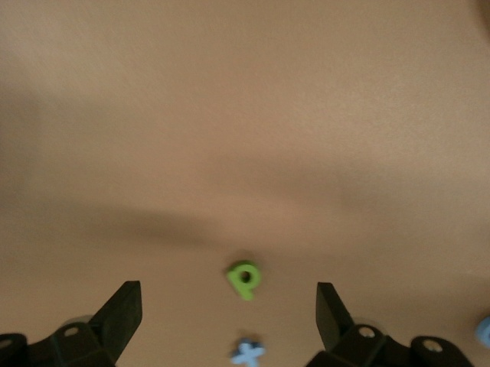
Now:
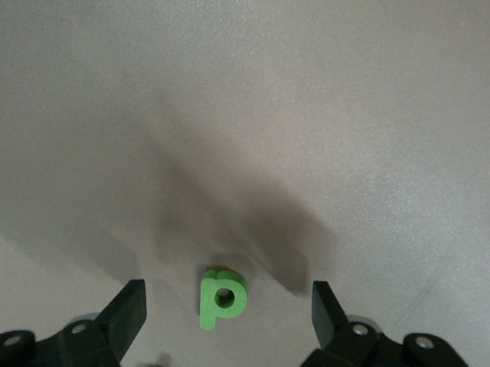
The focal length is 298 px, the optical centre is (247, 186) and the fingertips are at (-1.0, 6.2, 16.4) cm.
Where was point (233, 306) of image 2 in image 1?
[252, 278]
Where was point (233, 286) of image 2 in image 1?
[245, 268]
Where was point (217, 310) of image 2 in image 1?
[244, 285]
